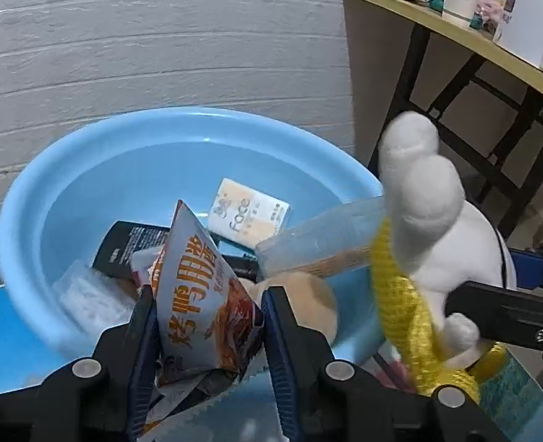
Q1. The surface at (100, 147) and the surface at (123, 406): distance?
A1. About 24.7 centimeters.

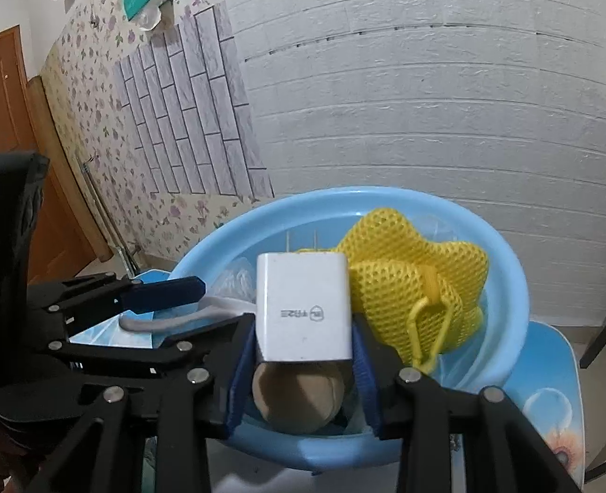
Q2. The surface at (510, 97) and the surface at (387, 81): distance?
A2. About 26.3 centimeters.

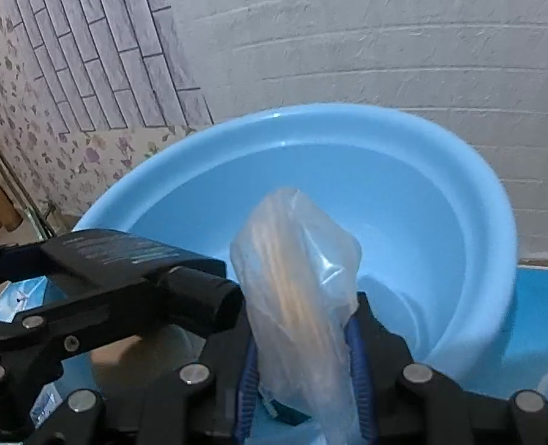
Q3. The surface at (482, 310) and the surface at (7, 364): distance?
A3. About 14.6 centimeters.

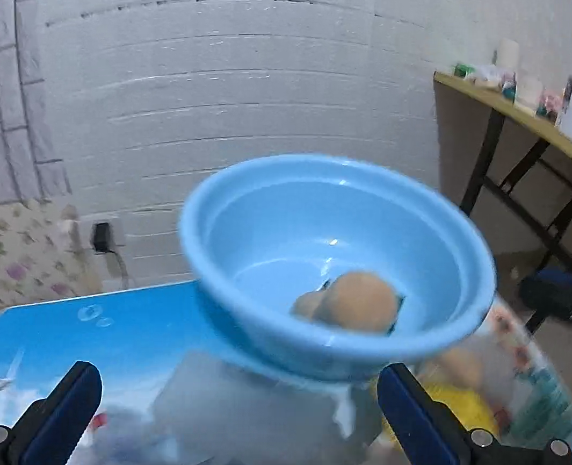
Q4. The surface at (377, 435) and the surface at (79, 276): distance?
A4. About 87.2 centimeters.

